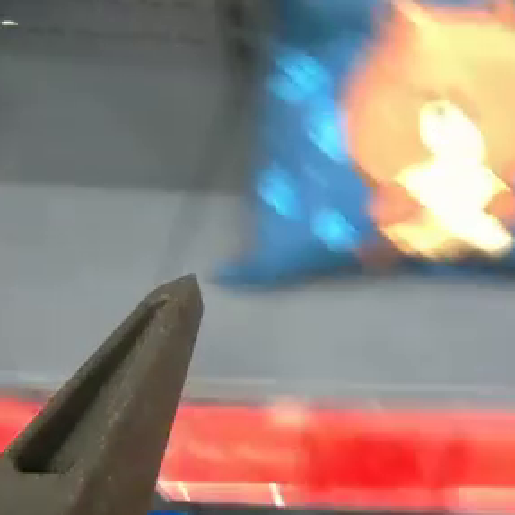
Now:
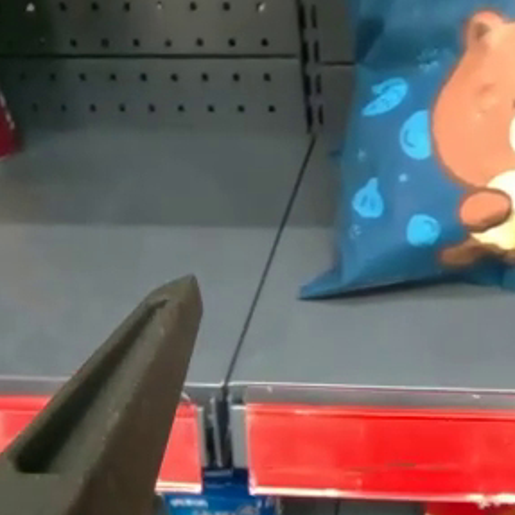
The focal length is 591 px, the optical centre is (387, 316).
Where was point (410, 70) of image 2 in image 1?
[322, 51]
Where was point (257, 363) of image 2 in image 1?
hidden
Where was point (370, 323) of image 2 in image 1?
[285, 313]
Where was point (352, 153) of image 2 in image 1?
[263, 135]
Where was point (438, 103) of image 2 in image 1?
[354, 91]
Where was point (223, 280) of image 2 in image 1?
[131, 257]
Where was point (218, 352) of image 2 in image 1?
hidden
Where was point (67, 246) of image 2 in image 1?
out of view
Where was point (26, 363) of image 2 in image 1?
out of view
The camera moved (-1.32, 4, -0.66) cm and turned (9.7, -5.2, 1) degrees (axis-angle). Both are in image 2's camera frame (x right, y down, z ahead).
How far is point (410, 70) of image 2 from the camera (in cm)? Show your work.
Match in image 1: (322, 51)
Lens distortion: small
With the camera's turn undone = (322, 51) rotated by (-9.7, 5.2, -1) degrees = (375, 166)
Disparity in y = 166 - 70 = 96 px
Pixels from centre = 166 - 316 = -150 px
Depth = (focal length × move down - pixels from centre × move ahead) / disparity = (591 × 4 - (-150) × (-0.66)) / 96 = (2364 - 99) / 96 = 2265 / 96 = 23.6 cm
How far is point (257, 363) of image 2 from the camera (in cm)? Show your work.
Match in image 1: hidden, so can't triangulate
Estimated depth ≈ 25.0 cm
